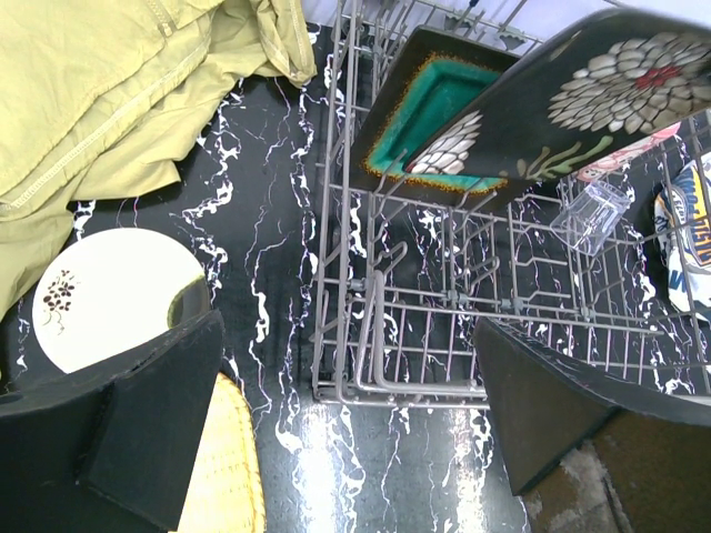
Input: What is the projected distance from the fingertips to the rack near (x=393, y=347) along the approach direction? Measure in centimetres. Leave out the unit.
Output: 16.8
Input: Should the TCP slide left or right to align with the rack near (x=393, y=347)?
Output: right
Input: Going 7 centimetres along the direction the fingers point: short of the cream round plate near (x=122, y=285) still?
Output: yes
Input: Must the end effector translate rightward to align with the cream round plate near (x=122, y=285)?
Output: no
